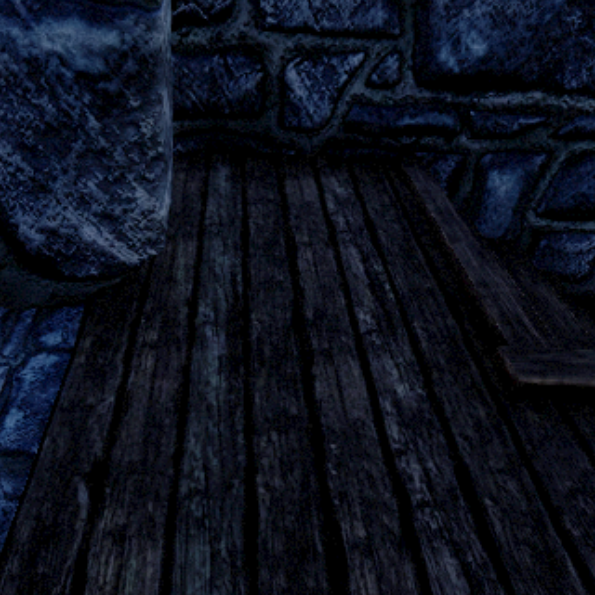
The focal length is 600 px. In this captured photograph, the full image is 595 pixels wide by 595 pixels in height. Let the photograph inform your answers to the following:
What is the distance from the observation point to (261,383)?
5.92 feet

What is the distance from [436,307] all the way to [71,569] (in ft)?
5.22

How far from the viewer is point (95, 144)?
1.75 m

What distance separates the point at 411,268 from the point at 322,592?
155 cm

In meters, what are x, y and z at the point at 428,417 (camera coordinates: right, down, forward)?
(0.37, 0.36, 1.77)

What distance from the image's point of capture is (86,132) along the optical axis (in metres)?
1.73

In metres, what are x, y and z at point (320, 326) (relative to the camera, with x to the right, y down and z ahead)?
(0.07, 0.11, 2.11)

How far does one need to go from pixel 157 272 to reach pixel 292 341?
637mm

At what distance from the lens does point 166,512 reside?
4.40 ft

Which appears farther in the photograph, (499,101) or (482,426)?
(499,101)

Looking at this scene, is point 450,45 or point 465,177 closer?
point 450,45

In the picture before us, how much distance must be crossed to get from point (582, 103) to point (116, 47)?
2.71 metres

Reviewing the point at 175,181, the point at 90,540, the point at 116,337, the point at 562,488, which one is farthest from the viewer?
the point at 175,181

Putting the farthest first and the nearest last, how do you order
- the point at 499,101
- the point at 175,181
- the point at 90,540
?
1. the point at 499,101
2. the point at 175,181
3. the point at 90,540

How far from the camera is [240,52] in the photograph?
3217 millimetres

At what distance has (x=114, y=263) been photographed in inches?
77.1

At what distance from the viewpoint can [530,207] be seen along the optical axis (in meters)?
3.82

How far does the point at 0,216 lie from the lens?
1.82 m

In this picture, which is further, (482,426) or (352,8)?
(352,8)

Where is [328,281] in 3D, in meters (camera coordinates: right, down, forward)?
(0.10, -0.04, 2.37)

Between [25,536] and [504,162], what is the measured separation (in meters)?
3.24

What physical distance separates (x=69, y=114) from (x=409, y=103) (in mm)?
2163

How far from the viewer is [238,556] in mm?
1265
